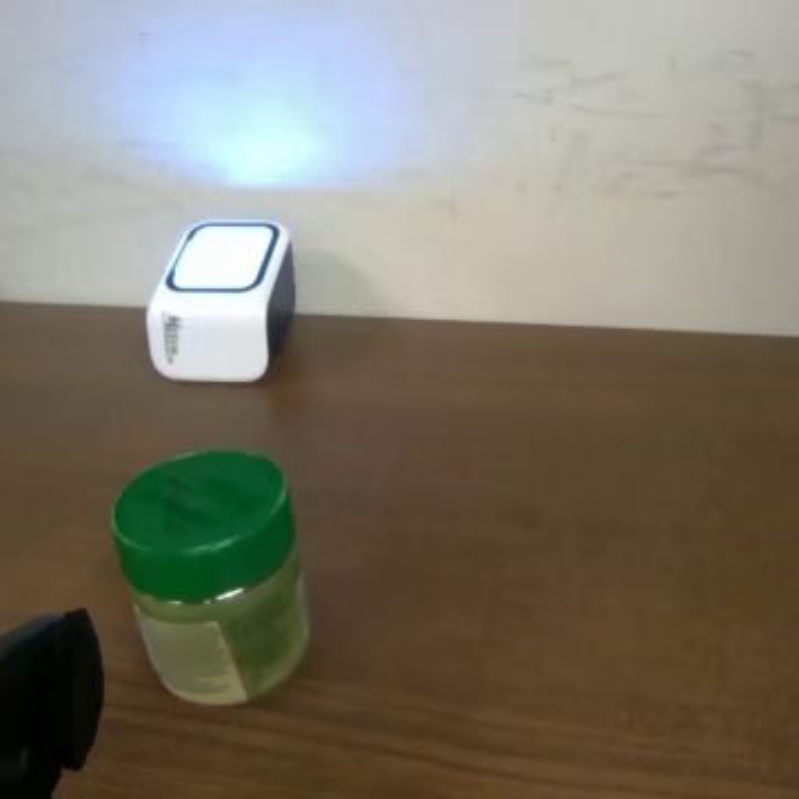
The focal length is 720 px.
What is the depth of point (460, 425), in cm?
48.7
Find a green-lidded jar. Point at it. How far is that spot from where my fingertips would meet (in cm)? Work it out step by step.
Where the fingertips would meet: at (433, 661), depth ≈ 9.5 cm
Green-lidded jar: at (203, 518), depth ≈ 26.2 cm
Ahead = object depth − fingertip depth = 26.2 − 9.5 = 16.7 cm
Right of the fingertips ≈ -8.4 cm
Down from the fingertips ≈ 0.9 cm
Distance = √(ahead² + right² + down²) = √(16.7² + (-8.4)² + 0.9²) = 18.7 cm
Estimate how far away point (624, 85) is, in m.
0.54
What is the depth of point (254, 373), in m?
0.54
